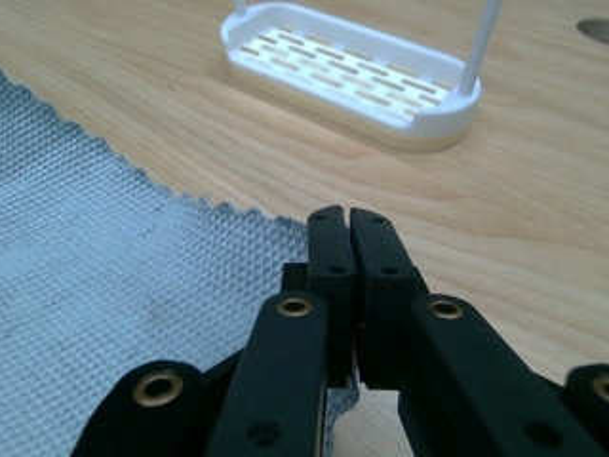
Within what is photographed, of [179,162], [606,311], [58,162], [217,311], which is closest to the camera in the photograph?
[217,311]

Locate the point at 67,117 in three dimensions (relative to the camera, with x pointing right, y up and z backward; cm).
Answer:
(-14.1, 6.6, -24.7)

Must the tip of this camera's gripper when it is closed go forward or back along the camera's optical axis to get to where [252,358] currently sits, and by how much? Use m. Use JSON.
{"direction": "back", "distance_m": 0.054}

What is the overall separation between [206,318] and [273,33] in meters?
0.222

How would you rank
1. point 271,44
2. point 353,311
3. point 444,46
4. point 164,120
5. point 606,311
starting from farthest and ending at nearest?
1. point 444,46
2. point 271,44
3. point 164,120
4. point 606,311
5. point 353,311

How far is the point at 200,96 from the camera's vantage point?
10.26 inches

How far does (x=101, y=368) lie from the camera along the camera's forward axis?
5.01 inches

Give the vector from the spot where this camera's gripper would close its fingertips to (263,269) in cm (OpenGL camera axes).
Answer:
(-2.3, -0.6, -1.7)

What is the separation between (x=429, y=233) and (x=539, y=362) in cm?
6.8

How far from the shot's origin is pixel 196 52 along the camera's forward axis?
0.296 metres

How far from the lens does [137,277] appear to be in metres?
0.160

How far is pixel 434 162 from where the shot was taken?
8.67 inches

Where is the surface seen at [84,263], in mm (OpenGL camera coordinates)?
(-89, -14, -168)

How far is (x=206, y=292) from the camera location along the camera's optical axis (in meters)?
0.142

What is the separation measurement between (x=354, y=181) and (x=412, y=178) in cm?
3.0

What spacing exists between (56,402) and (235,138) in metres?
0.156

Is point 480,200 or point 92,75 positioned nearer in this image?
point 480,200

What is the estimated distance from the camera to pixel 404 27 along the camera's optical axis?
327mm

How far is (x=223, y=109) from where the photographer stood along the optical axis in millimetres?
250

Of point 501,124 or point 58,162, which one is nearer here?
point 58,162

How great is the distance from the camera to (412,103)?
0.767ft

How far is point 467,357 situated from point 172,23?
1.138 feet

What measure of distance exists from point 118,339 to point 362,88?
187 millimetres

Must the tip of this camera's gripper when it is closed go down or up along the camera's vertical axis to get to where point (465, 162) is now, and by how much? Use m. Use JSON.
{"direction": "up", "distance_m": 0.042}

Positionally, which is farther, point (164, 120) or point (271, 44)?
point (271, 44)

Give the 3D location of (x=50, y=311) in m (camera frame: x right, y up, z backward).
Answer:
(-0.092, -0.030, -0.151)

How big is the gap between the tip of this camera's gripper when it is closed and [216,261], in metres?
0.054
